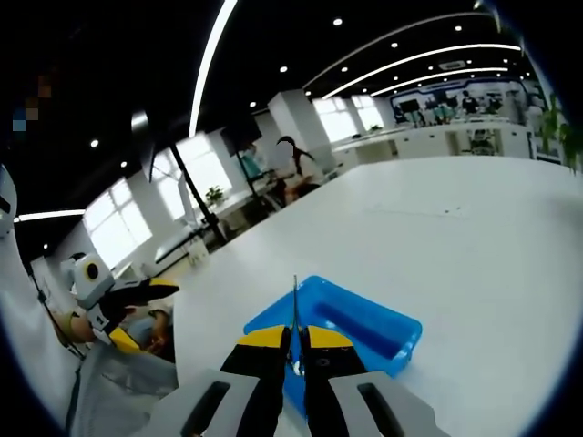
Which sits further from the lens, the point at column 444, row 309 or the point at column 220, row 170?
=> The point at column 220, row 170.
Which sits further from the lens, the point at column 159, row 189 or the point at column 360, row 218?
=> The point at column 159, row 189.
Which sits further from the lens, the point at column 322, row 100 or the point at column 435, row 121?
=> The point at column 322, row 100.
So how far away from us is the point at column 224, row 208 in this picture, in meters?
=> 2.15 m.
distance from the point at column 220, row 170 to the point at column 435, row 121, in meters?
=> 5.59 m.
